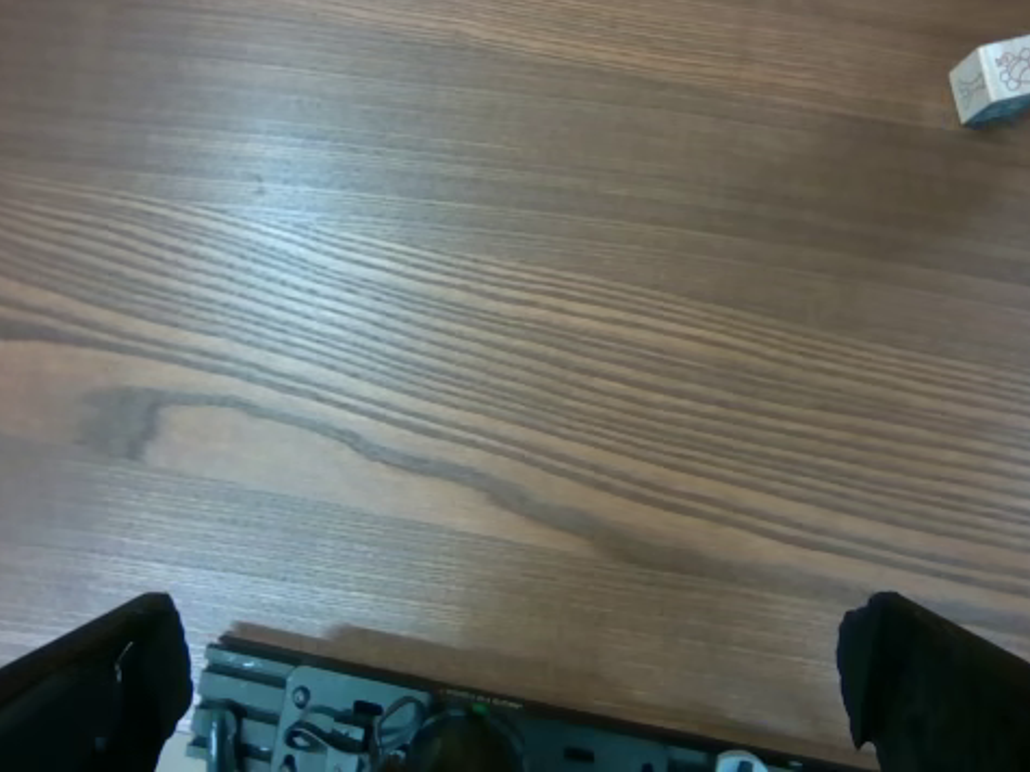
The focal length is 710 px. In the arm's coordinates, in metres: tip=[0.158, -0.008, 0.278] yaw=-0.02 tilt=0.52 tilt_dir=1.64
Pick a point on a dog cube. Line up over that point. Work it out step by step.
Dog cube: at (998, 81)
Going straight down, the gripper lands at: (550, 479)
Gap right in the image ≈ 0.229 m
Gap up in the image ≈ 0.209 m
Image right, in the arm's axes = (cos(yaw), sin(yaw)) = (cos(-0.02), sin(-0.02)) = (1.000, -0.020)
Image up, in the arm's axes = (-sin(yaw), cos(yaw)) = (0.020, 1.000)
Move = gap right * image right + gap up * image up = 0.229 * (1.000, -0.020) + 0.209 * (0.020, 1.000) = (0.233, 0.204) m
Goal = tip + move = (0.158, -0.008) + (0.233, 0.204) = (0.391, 0.196) m
Length of the move = sqrt(0.233^2 + 0.204^2) = 0.310 m
Lined up already (within 0.02 m)? 0.310 >= 0.02, so no
